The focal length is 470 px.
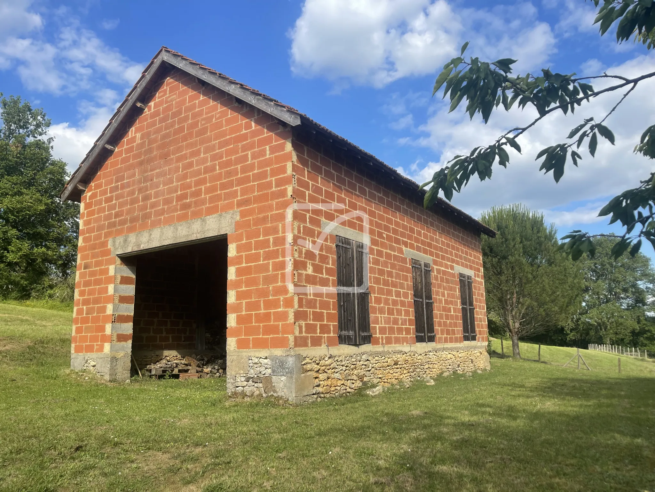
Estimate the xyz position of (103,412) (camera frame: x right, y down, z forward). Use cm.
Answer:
(-344, 255, 721)

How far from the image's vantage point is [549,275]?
25.8m

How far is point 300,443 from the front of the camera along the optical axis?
216 inches

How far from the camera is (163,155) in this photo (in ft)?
35.0

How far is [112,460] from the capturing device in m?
4.86

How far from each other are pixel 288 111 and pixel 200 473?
6.06 metres

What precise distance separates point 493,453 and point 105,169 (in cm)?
1089

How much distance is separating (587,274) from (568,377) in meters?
42.7

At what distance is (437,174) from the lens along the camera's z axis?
292 cm

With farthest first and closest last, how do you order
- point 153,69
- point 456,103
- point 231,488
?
point 153,69, point 231,488, point 456,103

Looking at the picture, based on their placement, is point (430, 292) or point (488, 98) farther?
point (430, 292)

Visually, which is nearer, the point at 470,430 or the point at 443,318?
the point at 470,430

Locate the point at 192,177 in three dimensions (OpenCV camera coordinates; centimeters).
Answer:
(-287, -145, 998)

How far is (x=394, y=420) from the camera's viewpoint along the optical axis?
22.3 ft

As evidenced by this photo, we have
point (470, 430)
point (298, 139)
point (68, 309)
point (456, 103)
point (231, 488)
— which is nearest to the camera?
point (456, 103)

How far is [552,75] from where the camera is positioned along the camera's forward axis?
2.63 metres

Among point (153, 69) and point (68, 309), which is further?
point (68, 309)

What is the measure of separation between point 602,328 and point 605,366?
19708 mm

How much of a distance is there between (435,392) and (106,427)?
6.38 m

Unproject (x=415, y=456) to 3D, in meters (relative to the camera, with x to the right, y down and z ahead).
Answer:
(0.91, 2.19, 4.89)

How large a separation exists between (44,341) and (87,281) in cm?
376

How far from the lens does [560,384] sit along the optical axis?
1179cm

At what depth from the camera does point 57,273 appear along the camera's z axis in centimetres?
3180
